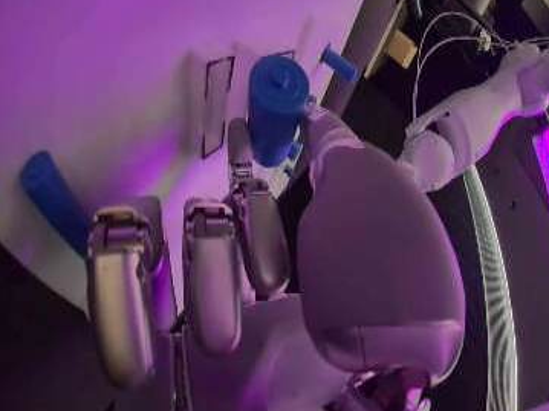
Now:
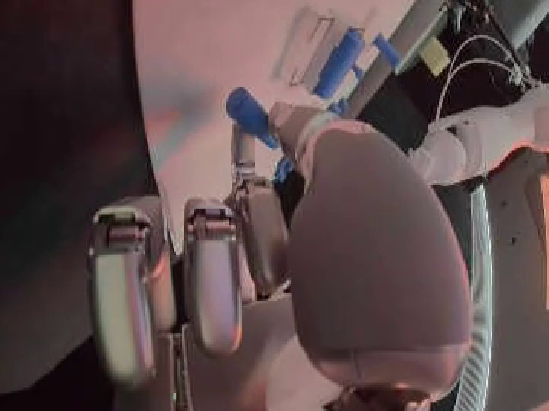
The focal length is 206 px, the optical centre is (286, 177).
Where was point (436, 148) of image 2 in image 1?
[418, 155]
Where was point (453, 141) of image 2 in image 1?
[435, 140]
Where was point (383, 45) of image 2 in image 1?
[333, 60]
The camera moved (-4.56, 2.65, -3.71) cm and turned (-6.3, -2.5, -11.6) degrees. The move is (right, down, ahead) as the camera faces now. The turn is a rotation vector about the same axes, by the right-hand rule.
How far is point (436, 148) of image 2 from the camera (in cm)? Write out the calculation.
Same point in image 1: (418, 155)
Lens distortion: too large to triangulate
Depth by eye ≈ 31.9 cm
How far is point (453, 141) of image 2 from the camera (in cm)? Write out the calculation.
Same point in image 1: (435, 140)
Lens distortion: too large to triangulate
Depth by eye ≈ 30.2 cm
